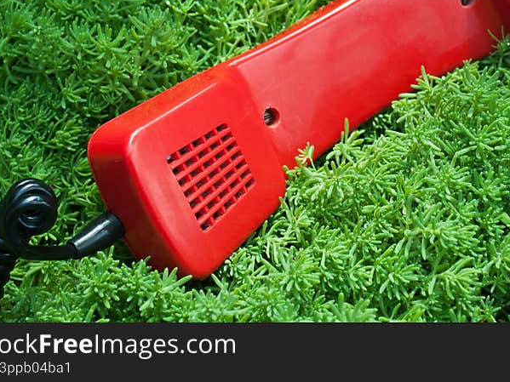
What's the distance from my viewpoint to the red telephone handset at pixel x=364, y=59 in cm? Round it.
46 cm
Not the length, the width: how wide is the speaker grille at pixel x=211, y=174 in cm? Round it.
3 cm
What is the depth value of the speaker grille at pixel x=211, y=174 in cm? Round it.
43 cm
